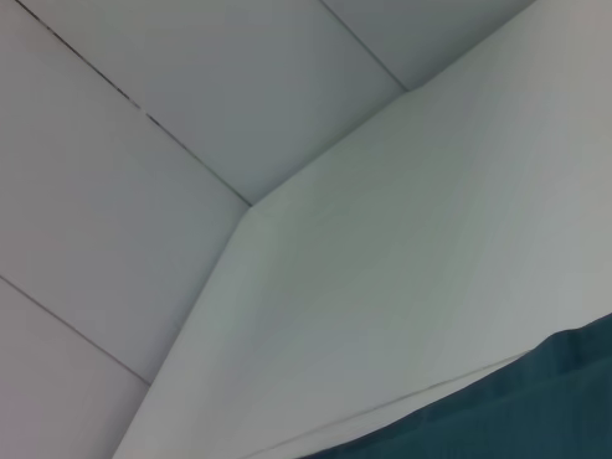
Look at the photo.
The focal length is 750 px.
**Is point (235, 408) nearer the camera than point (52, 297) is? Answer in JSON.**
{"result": true}

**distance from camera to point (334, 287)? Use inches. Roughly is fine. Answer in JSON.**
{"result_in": 31}

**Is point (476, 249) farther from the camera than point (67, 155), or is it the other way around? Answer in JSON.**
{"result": "point (67, 155)"}

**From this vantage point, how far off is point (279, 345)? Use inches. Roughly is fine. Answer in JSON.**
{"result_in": 32}

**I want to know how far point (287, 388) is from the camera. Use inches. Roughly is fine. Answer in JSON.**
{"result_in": 28}

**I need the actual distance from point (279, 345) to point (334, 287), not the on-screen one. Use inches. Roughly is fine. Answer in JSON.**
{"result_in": 3}

